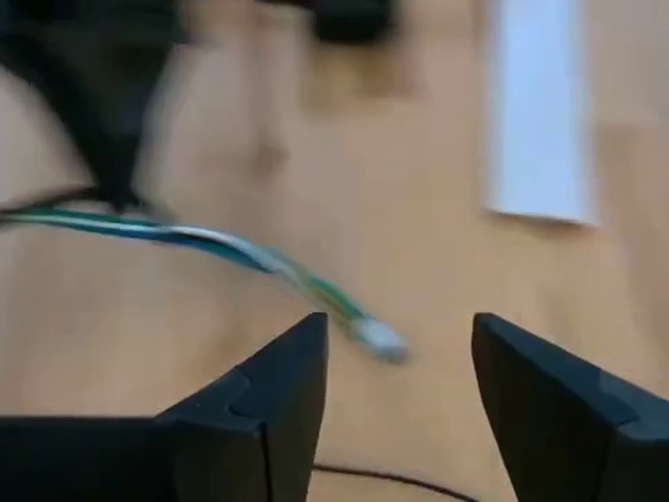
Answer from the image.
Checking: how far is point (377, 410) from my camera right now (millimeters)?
208 mm.

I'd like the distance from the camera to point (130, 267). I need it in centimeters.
Close to 23.8 cm.

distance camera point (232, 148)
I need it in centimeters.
It's roughly 26.6 cm from the lens.

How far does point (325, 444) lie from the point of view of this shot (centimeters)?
20.3 cm or so.

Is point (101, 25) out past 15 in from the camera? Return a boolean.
false

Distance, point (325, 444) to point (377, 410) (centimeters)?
It comes to 2.8 cm.

